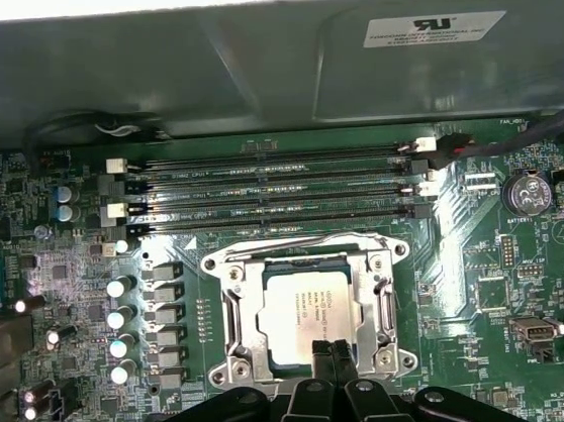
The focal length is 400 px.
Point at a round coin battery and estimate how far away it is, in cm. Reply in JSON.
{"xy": [526, 195], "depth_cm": 19.6}
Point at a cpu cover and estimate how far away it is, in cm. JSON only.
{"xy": [303, 256], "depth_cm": 19.1}
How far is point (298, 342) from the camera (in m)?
0.189
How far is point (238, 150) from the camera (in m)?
0.199
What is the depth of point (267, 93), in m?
0.144
